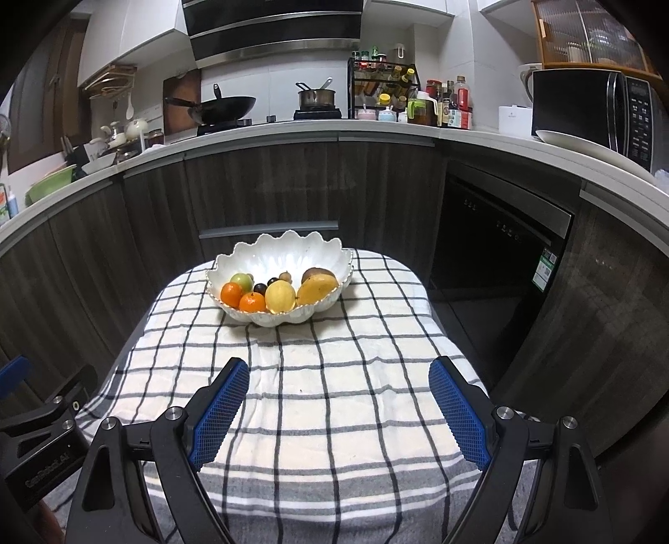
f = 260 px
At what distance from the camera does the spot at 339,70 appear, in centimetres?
approx. 102.8 centimeters

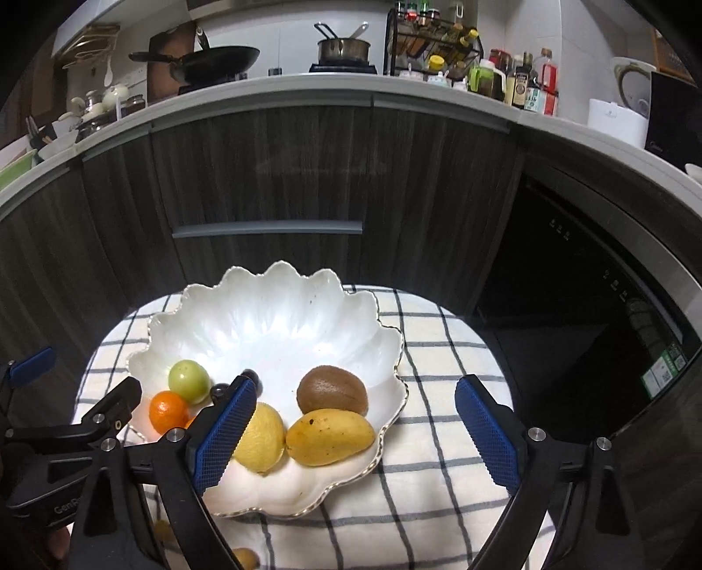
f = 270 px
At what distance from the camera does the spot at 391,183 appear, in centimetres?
approx. 62.7 centimeters

